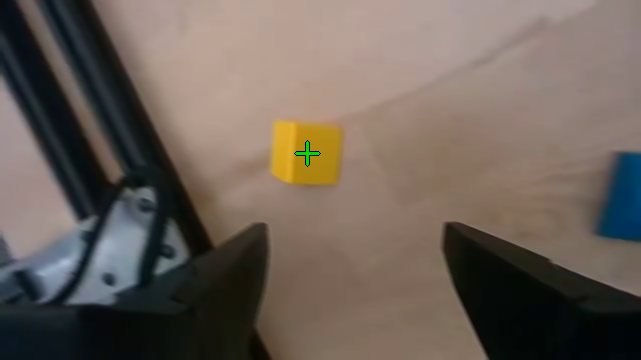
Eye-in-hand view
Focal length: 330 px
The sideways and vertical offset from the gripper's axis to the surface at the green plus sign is 0.7 in left and 0.5 in up.
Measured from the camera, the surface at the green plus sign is 6.8 in away.
